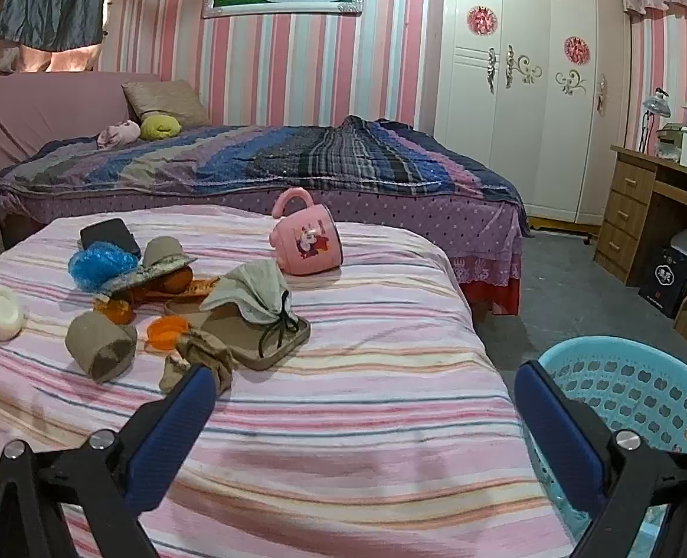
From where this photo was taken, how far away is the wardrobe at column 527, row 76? 1.904 meters.
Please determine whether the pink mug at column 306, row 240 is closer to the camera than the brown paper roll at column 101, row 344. Nope.
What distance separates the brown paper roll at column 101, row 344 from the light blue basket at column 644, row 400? 0.521 meters.
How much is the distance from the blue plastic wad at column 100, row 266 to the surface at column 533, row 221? 2.596 meters.
